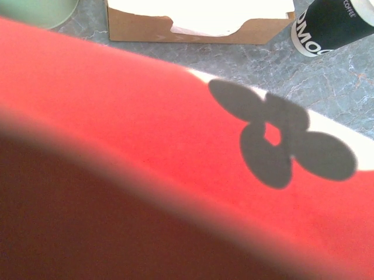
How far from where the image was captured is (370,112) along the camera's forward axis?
0.355 metres

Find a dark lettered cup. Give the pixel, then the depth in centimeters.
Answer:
[333, 23], 26.3 centimeters

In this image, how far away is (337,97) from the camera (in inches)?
13.39

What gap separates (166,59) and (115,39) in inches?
2.39

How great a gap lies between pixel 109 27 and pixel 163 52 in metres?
0.067

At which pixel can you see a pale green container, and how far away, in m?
(35, 9), 0.212 m

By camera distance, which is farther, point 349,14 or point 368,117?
point 368,117

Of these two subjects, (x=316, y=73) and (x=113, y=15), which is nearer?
(x=113, y=15)

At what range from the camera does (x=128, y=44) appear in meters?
0.264

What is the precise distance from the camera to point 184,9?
0.236m

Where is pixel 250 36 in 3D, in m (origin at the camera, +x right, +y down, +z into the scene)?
(0.083, -0.130, 0.286)

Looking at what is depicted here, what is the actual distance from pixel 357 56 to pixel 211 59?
0.249 meters

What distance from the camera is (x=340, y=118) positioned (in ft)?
1.106

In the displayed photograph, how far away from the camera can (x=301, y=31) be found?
306 millimetres

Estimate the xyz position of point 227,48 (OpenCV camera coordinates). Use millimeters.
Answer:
(57, -121, 298)

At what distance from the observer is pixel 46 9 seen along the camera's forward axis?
21.8 cm

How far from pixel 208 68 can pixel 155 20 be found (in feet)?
0.299

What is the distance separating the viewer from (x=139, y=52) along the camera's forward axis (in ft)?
0.876
